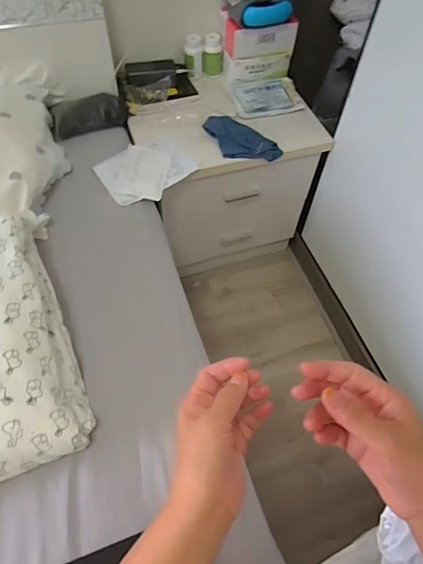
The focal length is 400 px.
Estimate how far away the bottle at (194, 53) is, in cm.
109.4
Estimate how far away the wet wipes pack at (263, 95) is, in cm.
108.2
